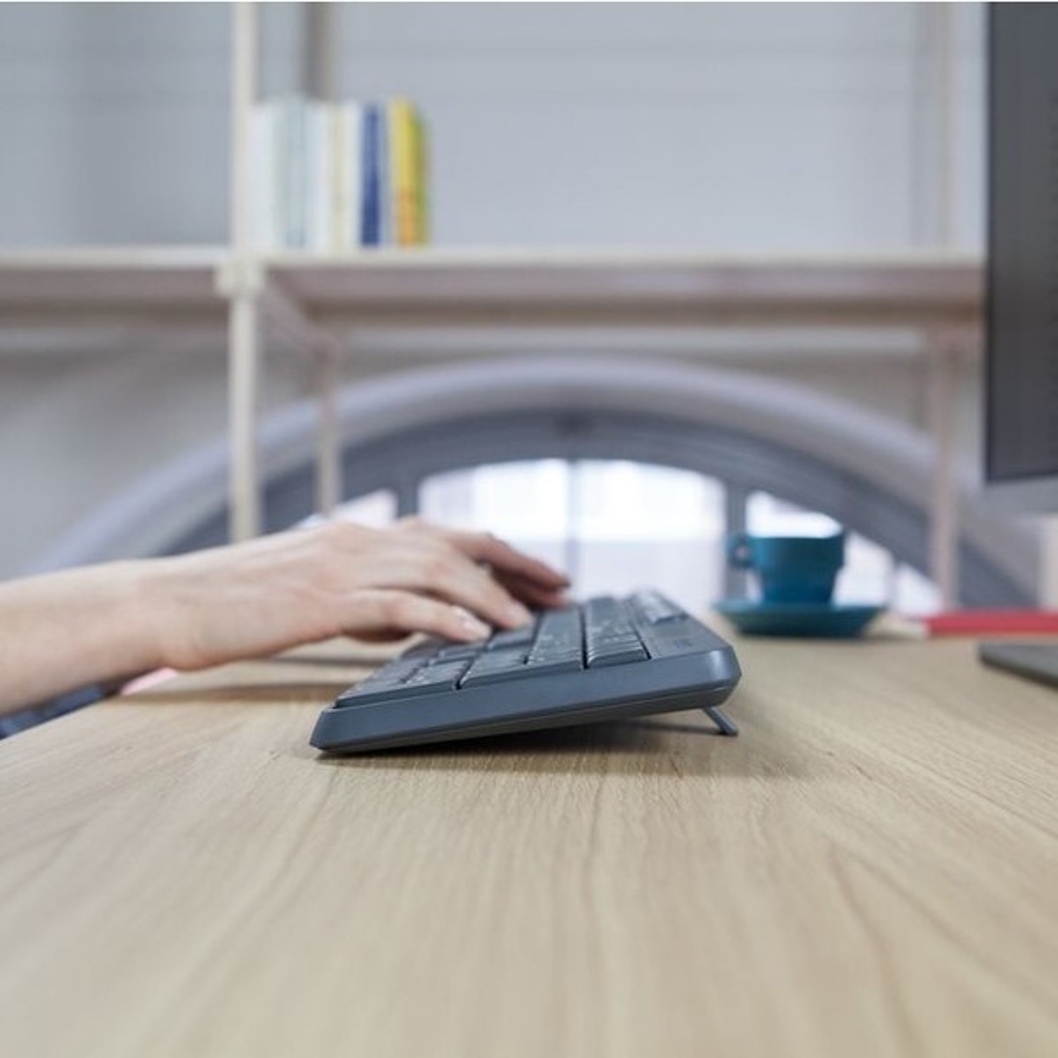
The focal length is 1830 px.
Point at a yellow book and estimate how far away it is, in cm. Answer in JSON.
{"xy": [402, 171], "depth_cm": 271.3}
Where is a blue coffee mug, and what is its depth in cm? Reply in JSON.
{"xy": [790, 565], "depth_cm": 170.7}
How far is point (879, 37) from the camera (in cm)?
363.5
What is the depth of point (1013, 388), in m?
1.62
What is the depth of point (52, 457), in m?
3.61
